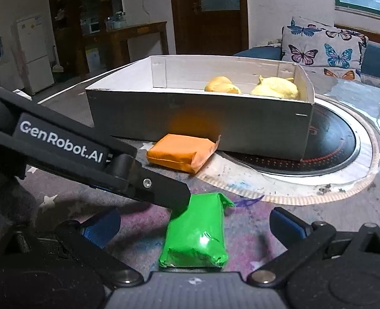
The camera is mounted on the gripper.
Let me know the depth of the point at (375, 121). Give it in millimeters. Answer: 298
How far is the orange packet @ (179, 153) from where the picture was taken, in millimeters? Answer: 230
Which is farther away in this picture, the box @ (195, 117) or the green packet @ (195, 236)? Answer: box
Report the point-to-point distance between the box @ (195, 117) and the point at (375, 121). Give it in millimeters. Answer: 311
